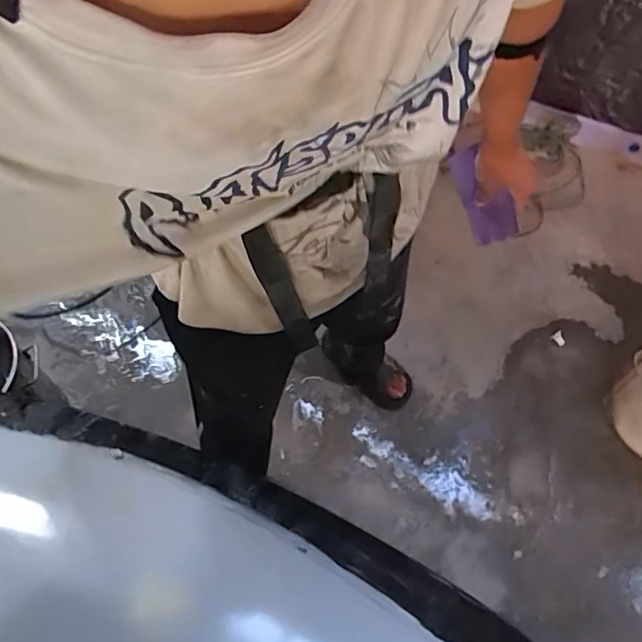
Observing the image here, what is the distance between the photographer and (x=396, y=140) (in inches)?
16.52

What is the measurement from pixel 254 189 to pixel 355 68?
0.13m

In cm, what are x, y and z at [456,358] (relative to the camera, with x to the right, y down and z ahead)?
(38.2, 10.7, 150.8)

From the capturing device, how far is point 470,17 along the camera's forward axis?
27.8cm

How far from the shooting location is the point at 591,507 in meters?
1.34

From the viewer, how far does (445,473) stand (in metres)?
1.36

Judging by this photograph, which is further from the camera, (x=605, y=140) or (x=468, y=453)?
(x=605, y=140)

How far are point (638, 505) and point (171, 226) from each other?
4.717 ft

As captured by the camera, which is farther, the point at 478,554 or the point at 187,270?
the point at 478,554

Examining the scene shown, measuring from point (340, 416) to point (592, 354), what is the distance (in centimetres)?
75.5

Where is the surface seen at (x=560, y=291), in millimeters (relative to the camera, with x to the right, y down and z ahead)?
(730, -90, 1645)

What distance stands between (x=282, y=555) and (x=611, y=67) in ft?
5.71

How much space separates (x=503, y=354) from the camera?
5.022 ft

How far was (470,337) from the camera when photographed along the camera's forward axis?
155.4 centimetres

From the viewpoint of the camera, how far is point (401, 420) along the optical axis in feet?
4.67

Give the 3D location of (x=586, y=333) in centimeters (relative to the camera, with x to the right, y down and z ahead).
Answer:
(77.9, 3.8, 158.0)

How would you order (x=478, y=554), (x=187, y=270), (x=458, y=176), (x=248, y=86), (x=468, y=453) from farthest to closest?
(x=468, y=453)
(x=478, y=554)
(x=458, y=176)
(x=187, y=270)
(x=248, y=86)

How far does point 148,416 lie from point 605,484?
1.29 meters

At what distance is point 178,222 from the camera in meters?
0.39

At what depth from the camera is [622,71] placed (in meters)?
1.67

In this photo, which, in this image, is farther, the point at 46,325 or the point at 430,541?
the point at 46,325

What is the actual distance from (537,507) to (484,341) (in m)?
0.47

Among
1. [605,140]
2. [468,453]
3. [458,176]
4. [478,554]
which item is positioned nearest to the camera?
[458,176]
